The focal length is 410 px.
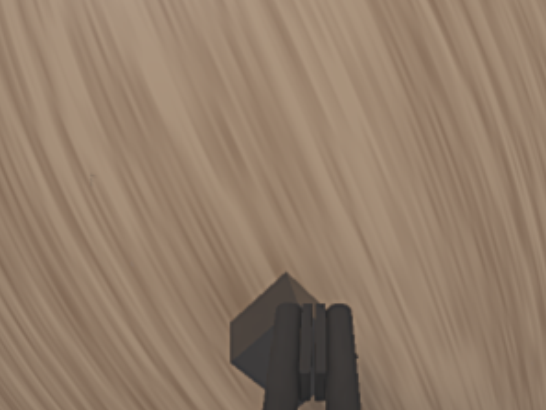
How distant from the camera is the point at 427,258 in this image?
0.15m

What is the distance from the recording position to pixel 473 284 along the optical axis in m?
0.15

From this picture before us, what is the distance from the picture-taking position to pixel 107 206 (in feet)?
0.45

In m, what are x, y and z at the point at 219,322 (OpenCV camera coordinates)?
(-0.020, 0.043, 0.147)

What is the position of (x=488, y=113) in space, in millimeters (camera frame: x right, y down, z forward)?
(82, -35, 141)

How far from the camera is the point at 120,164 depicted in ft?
0.44

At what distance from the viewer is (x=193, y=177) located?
136 mm

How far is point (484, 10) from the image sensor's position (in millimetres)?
134

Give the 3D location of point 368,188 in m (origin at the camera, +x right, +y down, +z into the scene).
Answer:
(0.033, -0.006, 0.142)

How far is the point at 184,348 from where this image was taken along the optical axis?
147mm

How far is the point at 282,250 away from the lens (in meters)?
0.14

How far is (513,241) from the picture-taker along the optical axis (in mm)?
152
